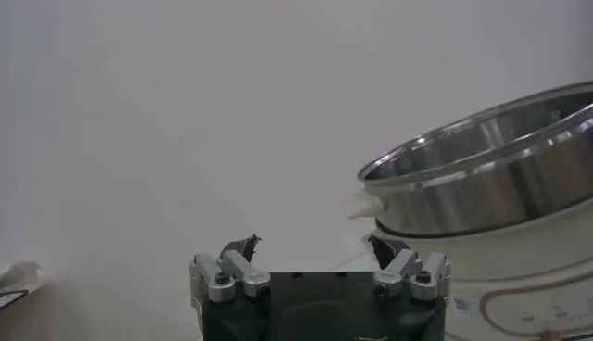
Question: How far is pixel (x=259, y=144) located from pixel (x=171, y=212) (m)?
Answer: 0.242 meters

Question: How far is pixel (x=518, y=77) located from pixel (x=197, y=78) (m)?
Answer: 0.765 meters

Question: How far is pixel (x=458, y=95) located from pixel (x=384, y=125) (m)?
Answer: 0.200 meters

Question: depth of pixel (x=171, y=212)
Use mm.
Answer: 660 millimeters

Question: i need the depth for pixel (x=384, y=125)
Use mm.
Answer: 699 millimeters

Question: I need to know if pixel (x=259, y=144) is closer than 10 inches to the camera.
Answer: no

